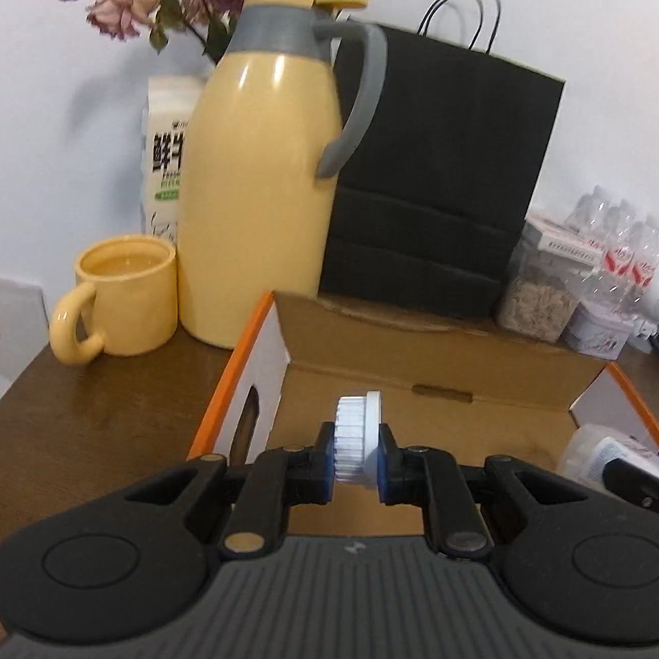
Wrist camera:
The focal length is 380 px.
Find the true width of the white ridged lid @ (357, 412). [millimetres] Around 15 millimetres across.
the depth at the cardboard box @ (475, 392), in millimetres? It's roughly 335 millimetres from the lens.
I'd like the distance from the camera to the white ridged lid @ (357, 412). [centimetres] Its depth is about 13.3 centimetres.
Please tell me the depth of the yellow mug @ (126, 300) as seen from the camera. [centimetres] 26.0 centimetres.
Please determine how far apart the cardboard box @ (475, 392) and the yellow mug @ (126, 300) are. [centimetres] Close to 31.2 centimetres.
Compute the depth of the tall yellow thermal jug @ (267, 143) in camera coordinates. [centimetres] Maybe 23.8 centimetres.
